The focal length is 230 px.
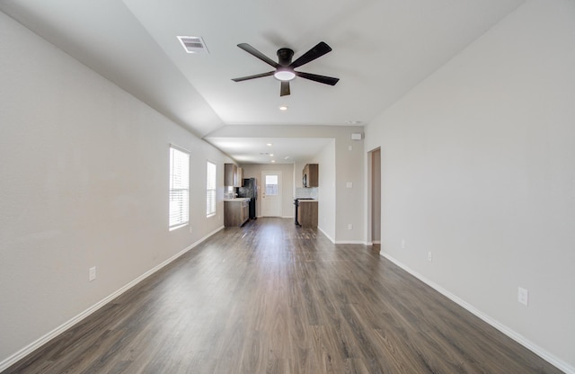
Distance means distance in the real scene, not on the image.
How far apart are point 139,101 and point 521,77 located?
13.2ft

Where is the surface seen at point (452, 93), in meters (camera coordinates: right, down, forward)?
(1.84, -1.04, 2.61)

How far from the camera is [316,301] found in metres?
2.53

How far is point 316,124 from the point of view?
17.4ft

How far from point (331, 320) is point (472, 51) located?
9.65 ft

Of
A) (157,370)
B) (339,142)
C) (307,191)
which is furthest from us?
(307,191)

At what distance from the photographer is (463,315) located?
88.7 inches

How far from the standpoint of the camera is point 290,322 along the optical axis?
2.13 metres

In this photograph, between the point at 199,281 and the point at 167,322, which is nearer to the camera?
the point at 167,322

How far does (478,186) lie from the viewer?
226cm

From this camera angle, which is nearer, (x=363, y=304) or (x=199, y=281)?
(x=363, y=304)

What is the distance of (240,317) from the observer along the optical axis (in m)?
2.20

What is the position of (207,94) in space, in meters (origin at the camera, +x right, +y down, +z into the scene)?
(-1.22, -1.42, 3.61)

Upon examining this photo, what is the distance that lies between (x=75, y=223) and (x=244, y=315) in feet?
5.78

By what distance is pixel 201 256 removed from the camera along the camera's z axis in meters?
4.24

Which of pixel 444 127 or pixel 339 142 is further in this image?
pixel 339 142

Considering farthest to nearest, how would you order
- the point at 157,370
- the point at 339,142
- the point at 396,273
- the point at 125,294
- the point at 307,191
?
the point at 307,191 > the point at 339,142 > the point at 396,273 > the point at 125,294 > the point at 157,370

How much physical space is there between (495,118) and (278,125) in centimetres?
390

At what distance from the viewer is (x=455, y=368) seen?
5.17 ft

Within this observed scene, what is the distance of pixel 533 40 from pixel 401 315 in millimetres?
2518

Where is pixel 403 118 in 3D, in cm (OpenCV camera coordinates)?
(181, -107, 364)

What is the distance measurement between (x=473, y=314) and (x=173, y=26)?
3.87 meters

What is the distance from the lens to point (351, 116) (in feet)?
15.2
